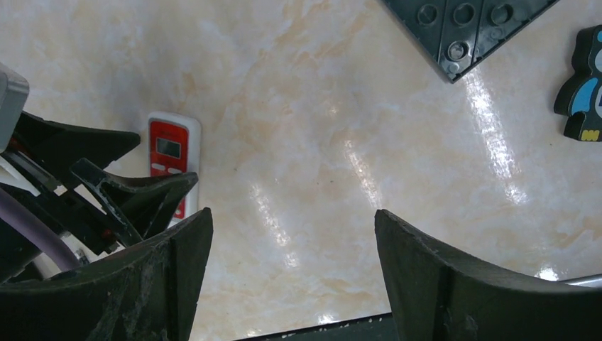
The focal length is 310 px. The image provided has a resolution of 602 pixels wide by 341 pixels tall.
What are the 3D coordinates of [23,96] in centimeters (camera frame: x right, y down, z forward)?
(-14.6, -4.0, 15.9)

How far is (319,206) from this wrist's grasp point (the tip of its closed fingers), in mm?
136

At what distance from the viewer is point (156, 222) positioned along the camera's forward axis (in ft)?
0.830

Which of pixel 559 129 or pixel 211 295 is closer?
pixel 559 129

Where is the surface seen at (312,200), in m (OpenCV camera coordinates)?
(0.011, 0.026, 0.284)

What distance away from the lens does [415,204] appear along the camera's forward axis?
0.258 metres

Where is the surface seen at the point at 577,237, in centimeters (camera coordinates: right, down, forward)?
(21.0, 4.9, 23.1)

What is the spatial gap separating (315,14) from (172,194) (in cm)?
18.9

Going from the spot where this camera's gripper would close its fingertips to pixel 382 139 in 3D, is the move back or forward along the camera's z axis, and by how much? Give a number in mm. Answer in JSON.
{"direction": "forward", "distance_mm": 102}

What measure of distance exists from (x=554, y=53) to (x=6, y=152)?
35.1cm

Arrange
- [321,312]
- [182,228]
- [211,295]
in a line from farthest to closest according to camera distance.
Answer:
1. [211,295]
2. [321,312]
3. [182,228]

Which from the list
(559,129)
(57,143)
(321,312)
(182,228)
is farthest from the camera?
(321,312)

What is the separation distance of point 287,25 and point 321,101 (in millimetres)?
66

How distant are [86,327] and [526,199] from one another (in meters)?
0.276

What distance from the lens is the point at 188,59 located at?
0.912 ft

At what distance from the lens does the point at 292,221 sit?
0.296 meters

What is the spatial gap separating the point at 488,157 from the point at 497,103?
0.132 ft

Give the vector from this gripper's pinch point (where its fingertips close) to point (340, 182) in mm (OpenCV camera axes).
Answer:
(39, -11, 123)

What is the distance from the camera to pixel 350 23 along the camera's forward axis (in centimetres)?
23.3

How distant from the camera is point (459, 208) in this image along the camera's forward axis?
0.817ft

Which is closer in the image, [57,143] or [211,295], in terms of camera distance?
[57,143]

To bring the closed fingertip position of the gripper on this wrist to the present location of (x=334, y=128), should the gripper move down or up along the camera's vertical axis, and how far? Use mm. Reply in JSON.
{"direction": "up", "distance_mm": 58}

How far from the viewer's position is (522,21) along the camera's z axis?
0.643ft

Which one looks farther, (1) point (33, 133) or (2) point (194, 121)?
(2) point (194, 121)

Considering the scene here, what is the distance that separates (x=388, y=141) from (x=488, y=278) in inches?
7.44

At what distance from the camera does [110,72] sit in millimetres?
306

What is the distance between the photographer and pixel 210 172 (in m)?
0.306
